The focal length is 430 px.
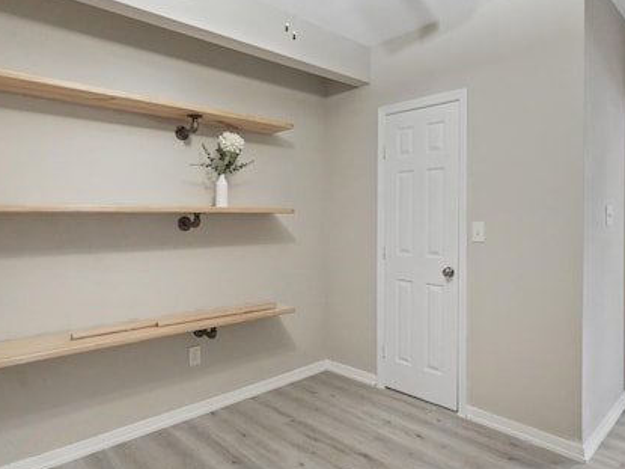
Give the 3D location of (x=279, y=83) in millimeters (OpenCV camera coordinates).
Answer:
(-254, -1188, 3367)

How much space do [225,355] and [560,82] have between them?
9.03 ft

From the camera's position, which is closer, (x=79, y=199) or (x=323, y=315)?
(x=79, y=199)

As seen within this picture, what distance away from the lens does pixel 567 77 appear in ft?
7.62

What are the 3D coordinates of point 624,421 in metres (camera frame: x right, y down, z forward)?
(2.01, 1.20, 2.75)

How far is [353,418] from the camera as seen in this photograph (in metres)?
2.88

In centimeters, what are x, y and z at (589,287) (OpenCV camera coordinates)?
(156, 29, 238)

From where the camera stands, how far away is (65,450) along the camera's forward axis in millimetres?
2448

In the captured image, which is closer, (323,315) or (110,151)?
(110,151)

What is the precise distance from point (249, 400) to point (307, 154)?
1.95 m

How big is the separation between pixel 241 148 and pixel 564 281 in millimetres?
2161

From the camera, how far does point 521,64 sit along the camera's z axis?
2504 millimetres

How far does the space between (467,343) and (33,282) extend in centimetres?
256

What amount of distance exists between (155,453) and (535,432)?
2.17 m

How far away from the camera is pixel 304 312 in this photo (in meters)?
3.64

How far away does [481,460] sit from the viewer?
2.34 meters

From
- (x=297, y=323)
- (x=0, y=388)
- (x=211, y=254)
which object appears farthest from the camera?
(x=297, y=323)

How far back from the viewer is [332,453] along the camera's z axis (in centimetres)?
246

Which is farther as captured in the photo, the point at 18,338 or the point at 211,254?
the point at 211,254

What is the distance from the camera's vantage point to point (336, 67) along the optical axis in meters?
3.14

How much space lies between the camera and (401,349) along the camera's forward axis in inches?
128

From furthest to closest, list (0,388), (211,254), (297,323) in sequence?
(297,323) → (211,254) → (0,388)

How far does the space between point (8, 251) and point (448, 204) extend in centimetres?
257
